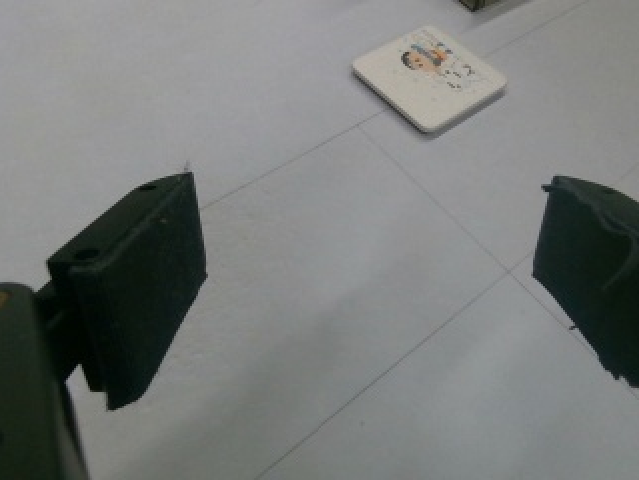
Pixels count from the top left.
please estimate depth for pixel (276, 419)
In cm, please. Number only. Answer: 13.6
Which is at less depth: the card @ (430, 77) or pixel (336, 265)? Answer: pixel (336, 265)
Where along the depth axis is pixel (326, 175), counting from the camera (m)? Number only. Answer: 0.184
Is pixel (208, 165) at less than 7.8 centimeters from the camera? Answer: No
